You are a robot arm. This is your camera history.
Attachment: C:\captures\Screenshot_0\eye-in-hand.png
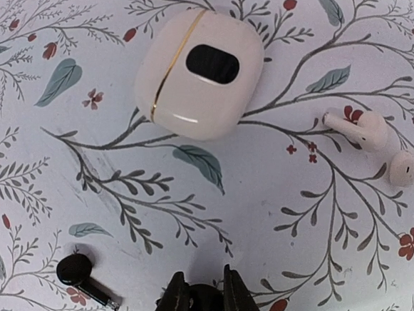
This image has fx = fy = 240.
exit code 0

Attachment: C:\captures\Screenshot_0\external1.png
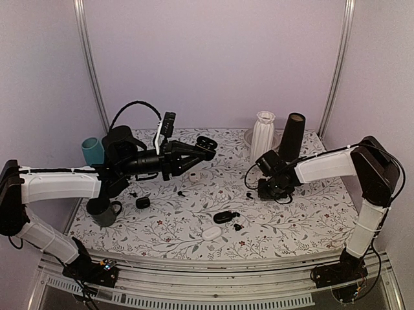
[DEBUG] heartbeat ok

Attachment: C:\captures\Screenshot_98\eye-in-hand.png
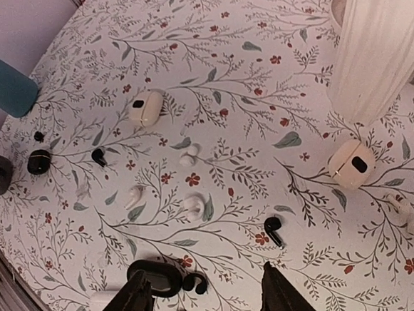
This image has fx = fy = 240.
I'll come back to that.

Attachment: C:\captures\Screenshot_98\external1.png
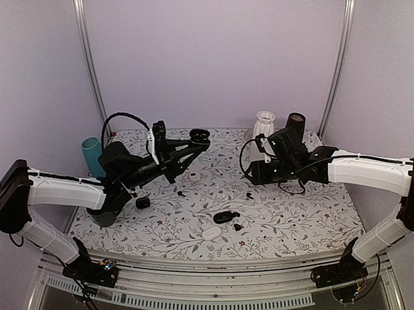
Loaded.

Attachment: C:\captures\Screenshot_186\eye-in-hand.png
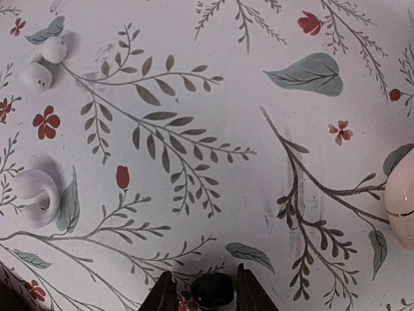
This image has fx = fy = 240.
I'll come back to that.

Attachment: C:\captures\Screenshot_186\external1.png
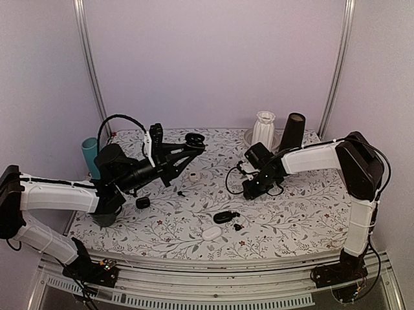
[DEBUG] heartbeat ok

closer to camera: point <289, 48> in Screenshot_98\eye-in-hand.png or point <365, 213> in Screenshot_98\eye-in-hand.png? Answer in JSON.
{"value": "point <365, 213> in Screenshot_98\\eye-in-hand.png"}

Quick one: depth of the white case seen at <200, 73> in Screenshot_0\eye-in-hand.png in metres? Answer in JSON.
{"value_m": 0.081}

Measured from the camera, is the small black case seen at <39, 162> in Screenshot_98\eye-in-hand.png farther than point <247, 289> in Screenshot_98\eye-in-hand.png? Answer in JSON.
{"value": true}

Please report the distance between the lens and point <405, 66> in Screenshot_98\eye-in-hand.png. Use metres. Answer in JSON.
{"value_m": 0.146}

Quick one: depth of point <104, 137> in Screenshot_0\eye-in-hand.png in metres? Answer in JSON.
{"value_m": 0.106}

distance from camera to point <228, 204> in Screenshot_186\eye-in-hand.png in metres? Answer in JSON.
{"value_m": 0.094}

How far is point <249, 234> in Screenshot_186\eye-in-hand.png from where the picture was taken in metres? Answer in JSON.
{"value_m": 0.094}

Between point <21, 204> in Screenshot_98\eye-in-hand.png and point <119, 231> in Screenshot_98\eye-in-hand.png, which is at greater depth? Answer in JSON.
{"value": "point <21, 204> in Screenshot_98\\eye-in-hand.png"}

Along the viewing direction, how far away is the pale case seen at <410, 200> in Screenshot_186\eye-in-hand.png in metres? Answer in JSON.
{"value_m": 0.070}

